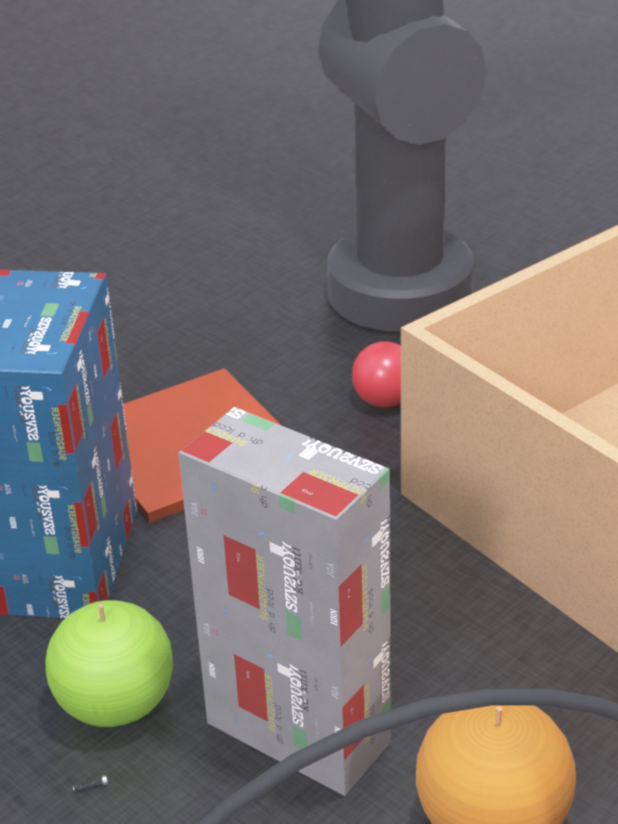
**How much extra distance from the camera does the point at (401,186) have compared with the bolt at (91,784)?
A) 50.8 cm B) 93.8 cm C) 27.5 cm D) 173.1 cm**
C) 27.5 cm

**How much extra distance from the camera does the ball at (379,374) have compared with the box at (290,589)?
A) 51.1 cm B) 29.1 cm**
B) 29.1 cm

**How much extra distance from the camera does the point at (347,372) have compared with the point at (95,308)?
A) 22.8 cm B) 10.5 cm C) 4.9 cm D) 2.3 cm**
A) 22.8 cm

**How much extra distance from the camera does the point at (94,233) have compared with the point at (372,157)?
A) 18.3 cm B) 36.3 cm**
A) 18.3 cm

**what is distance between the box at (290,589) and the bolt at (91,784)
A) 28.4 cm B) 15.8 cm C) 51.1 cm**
B) 15.8 cm

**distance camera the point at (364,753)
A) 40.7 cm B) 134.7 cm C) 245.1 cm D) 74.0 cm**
D) 74.0 cm

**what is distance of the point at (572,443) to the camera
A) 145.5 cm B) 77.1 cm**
B) 77.1 cm

